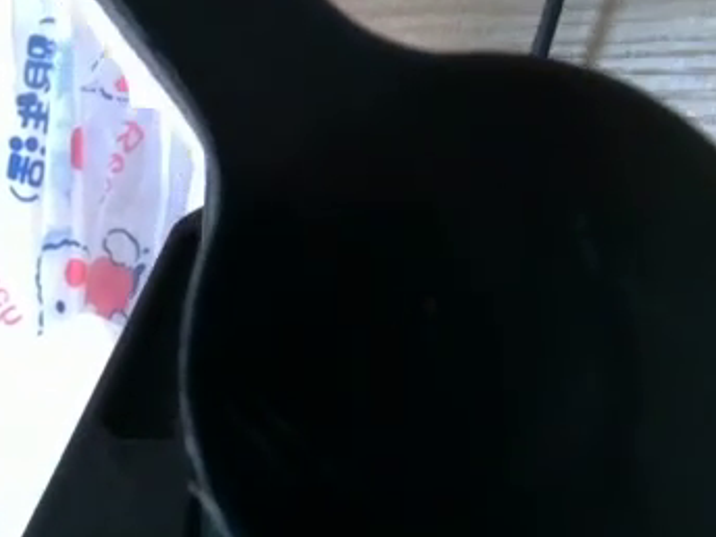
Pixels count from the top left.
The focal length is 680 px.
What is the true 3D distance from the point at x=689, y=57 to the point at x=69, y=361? 308 millimetres
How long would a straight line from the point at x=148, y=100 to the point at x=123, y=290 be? 110 millimetres
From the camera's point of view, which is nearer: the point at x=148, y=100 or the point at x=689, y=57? The point at x=689, y=57
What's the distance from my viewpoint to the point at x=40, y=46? 391 millimetres
